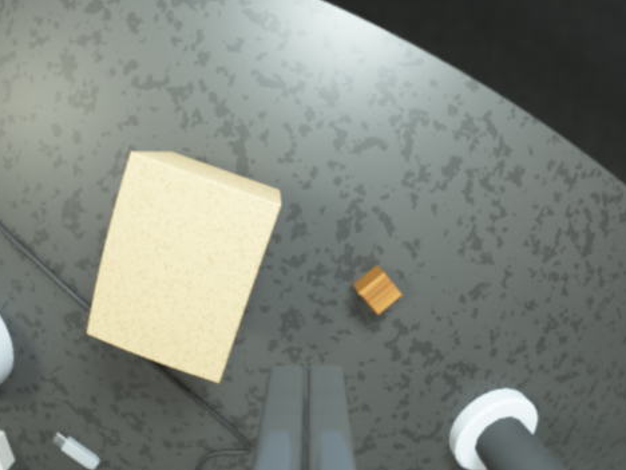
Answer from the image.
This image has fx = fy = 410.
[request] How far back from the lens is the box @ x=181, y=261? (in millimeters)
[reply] 209 mm.
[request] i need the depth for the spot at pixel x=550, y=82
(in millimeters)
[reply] 469 mm.
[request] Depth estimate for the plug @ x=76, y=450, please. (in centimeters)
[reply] 31.6 cm.
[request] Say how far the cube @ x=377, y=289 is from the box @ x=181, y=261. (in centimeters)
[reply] 14.4 cm.
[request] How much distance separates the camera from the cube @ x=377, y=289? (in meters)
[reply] 0.292 m.
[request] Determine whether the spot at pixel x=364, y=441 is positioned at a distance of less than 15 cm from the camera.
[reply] No.
